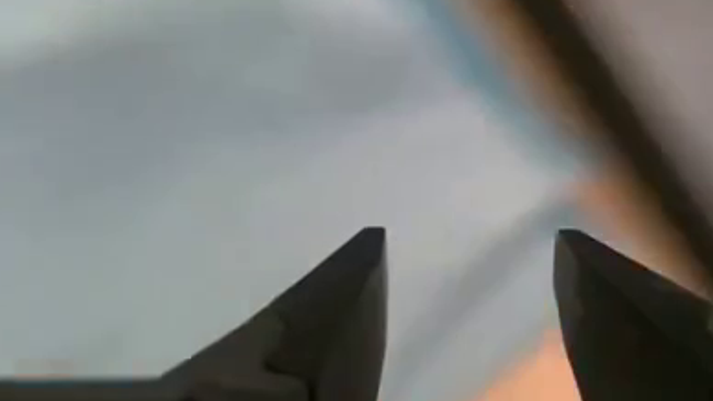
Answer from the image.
pixel x=149, y=105 depth value: 179 millimeters.
pixel x=335, y=168 observed depth: 186 millimeters.
pixel x=555, y=223 to pixel x=480, y=363 dist: 52 millimeters.
pixel x=644, y=240 / pixel x=335, y=168 distance: 112 millimeters.
camera depth of pixel x=480, y=363: 190 millimeters.
distance from pixel x=149, y=105 to pixel x=52, y=287: 56 millimeters.
depth order pixel x=555, y=223 vs pixel x=289, y=341 - farther: Pixel x=555, y=223.
estimated depth of pixel x=52, y=287: 173 millimeters.
